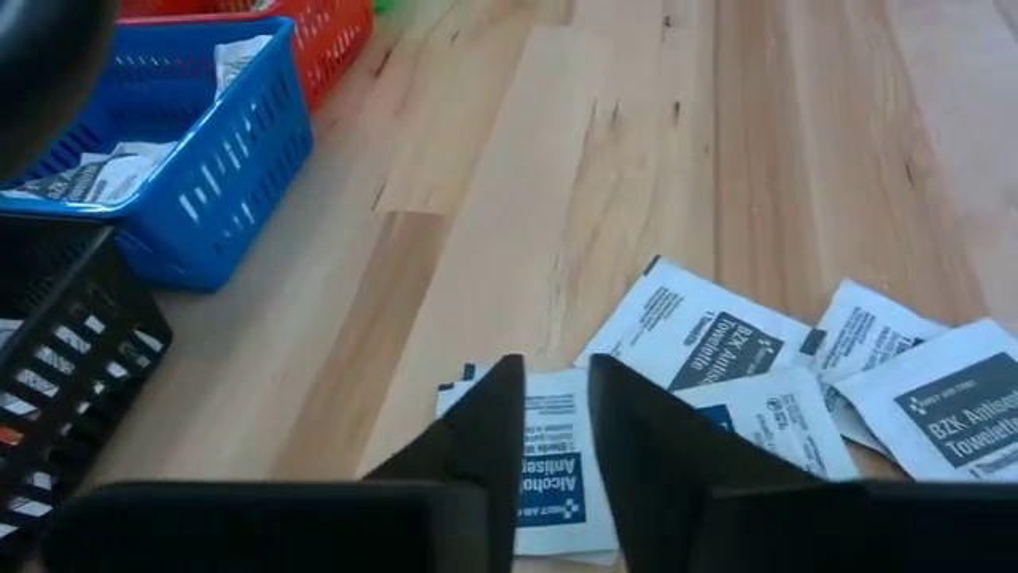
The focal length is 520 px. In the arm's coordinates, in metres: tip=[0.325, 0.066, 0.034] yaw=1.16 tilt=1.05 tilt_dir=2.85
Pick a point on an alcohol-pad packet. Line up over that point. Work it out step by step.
Alcohol-pad packet: pixel (547, 468)
Where the gripper would land: (580, 458)
Error right in the image ≈ -0.009 m
Error up in the image ≈ -0.003 m
Image right, in the arm's axes = (cos(yaw), sin(yaw)) = (cos(1.16), sin(1.16)) = (0.399, 0.917)
Image up, in the arm's axes = (-sin(yaw), cos(yaw)) = (-0.917, 0.399)
Move = error right * image right + error up * image up = -0.009 * (0.399, 0.917) + (-0.003) * (-0.917, 0.399) = (-0.001, -0.009) m
Goal = tip + move = (0.325, 0.066) + (-0.001, -0.009) = (0.324, 0.057) m
Distance to move = sqrt((-0.001)^2 + (-0.009)^2) = 0.009 m
Lined up already (within 0.02 m)? 0.009 < 0.02, so yes
